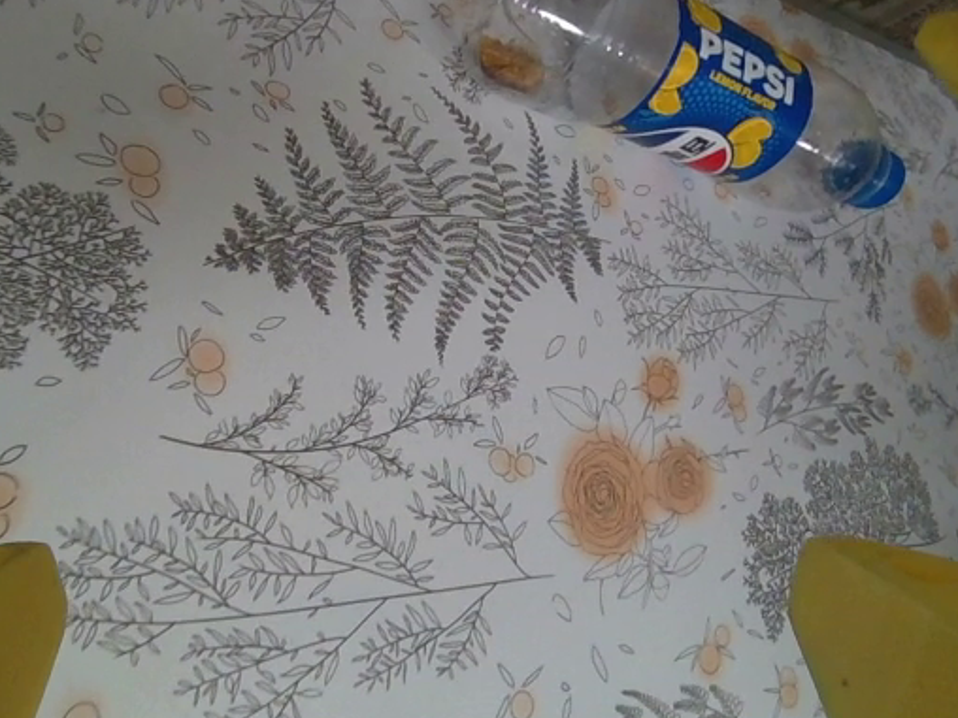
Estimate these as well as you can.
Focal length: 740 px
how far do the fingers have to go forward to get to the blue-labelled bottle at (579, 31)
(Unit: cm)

20.4 cm.

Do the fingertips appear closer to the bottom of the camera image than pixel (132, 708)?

No.

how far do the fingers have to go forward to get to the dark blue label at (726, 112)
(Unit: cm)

21.0 cm.

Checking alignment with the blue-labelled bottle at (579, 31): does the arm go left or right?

Right.

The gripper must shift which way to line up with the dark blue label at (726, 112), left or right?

Right.

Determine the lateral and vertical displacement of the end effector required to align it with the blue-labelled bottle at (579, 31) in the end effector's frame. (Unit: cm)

5.6 cm to the right, then 4.7 cm up.

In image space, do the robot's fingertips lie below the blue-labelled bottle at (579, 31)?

Yes.

